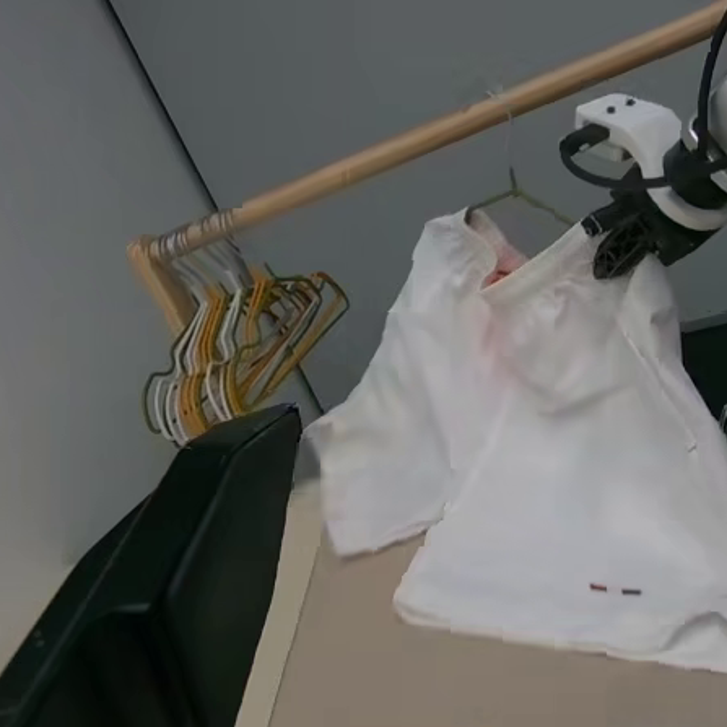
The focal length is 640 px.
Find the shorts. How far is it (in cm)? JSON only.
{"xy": [565, 441], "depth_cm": 49.3}
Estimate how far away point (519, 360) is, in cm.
51.0
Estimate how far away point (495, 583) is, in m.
0.452
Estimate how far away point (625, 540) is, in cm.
42.6
